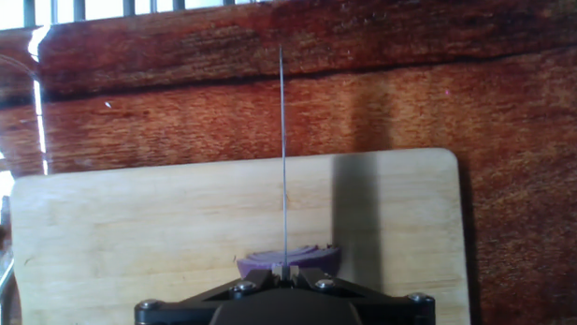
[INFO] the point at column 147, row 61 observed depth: 337mm
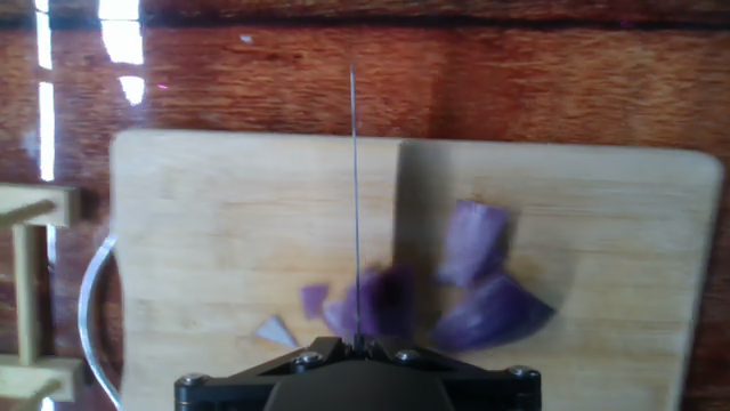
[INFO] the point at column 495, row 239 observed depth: 282mm
